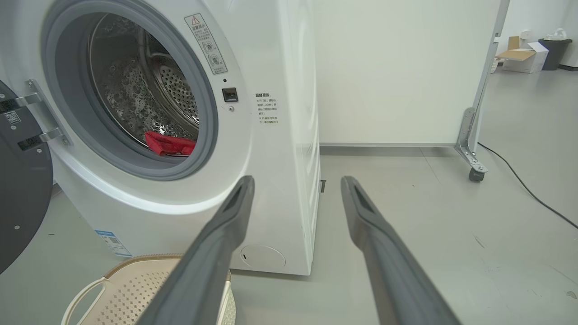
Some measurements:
Find the distance between the surface at (188, 191) and the camera. I need it in mm.
455 mm.
What's the distance between the surface at (294, 310) and the surface at (516, 63) (mm)?
3379 mm.
depth of the surface at (273, 150)
I need it in mm.
349 mm.
Going by depth from the camera, is the surface at (417, 138) the nearer one relative to the surface at (294, 310)?
No.
Could you estimate how far the surface at (192, 160) is from the camera (mm)?
403 mm.
Between the surface at (95, 96) and the surface at (516, 63), what's closest to the camera?
The surface at (95, 96).
